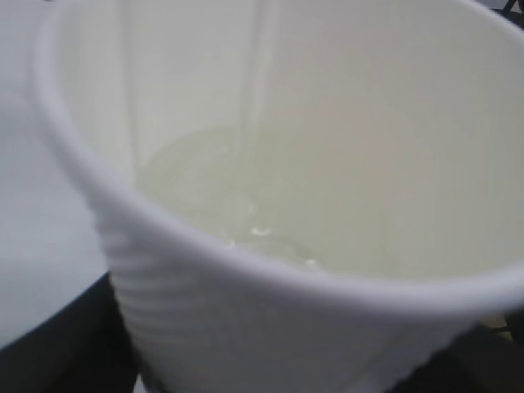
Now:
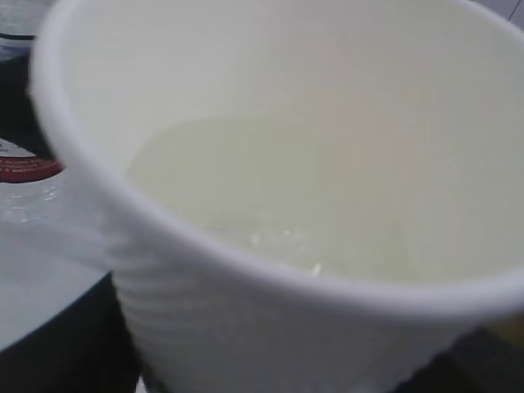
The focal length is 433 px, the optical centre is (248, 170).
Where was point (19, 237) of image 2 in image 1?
out of view
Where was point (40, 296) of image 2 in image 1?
out of view
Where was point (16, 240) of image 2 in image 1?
out of view
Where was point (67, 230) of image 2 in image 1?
out of view
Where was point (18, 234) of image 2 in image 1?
out of view
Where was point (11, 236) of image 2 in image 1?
out of view
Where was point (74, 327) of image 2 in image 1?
on the gripper
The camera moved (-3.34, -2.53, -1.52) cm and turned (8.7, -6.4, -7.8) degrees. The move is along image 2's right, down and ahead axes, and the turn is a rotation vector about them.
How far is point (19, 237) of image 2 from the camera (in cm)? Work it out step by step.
In image 1: out of view, so can't triangulate
Depth by eye ~ 26.1 cm
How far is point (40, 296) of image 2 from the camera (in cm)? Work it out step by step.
In image 1: out of view, so can't triangulate
Depth by eye ~ 23.9 cm
